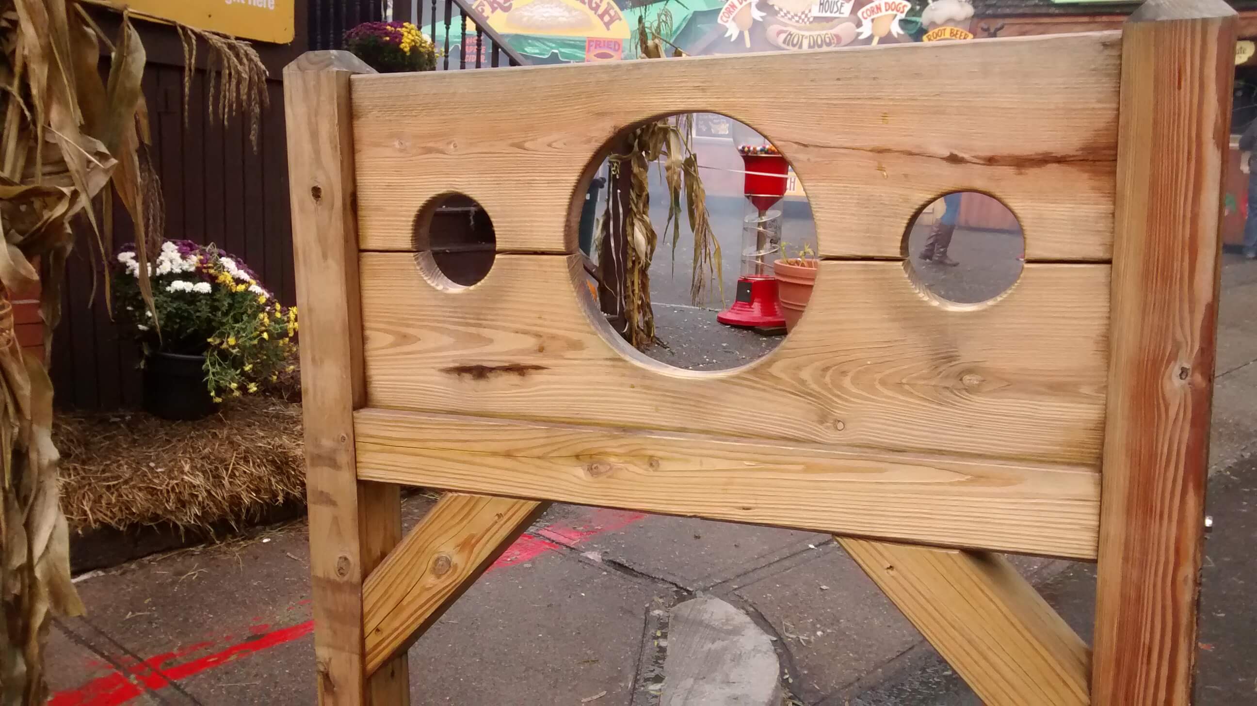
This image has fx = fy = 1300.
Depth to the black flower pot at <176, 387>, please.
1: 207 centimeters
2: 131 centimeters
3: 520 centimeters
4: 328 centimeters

4

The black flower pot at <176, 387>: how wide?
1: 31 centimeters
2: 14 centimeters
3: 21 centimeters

3

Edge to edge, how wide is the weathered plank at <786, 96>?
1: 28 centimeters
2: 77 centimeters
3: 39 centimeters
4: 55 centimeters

1

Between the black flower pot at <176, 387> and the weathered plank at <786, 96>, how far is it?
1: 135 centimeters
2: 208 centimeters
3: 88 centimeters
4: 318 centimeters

2

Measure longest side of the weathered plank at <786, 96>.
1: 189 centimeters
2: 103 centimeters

2

